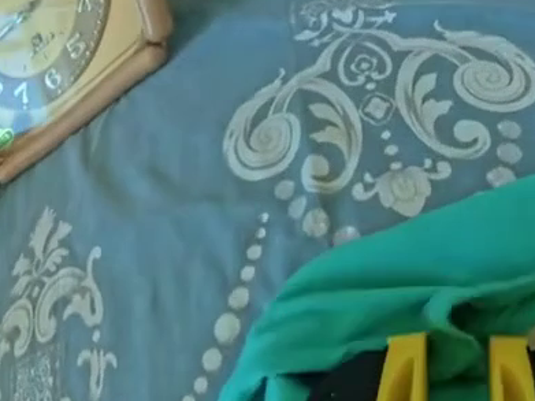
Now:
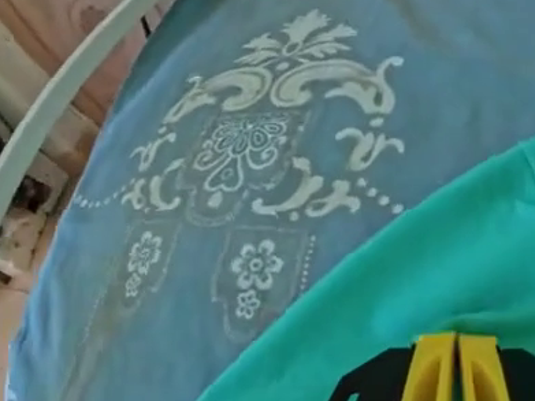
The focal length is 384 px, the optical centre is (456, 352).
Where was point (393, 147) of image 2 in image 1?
[110, 362]
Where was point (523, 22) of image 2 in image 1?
[193, 125]
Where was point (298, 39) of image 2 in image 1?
[40, 251]
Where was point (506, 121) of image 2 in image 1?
[179, 282]
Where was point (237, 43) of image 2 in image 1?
[8, 270]
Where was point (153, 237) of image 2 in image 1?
out of view
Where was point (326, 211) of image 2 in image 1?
out of view
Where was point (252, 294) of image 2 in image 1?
out of view
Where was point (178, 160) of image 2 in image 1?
out of view
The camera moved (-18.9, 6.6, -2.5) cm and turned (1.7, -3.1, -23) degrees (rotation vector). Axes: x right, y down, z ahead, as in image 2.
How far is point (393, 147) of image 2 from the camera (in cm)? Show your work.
Same point in image 1: (110, 362)
Lens distortion: too large to triangulate
Depth by eye: about 26.1 cm
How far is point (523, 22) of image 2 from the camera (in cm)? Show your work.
Same point in image 1: (193, 125)
Lens distortion: too large to triangulate
Depth by eye: about 29.5 cm
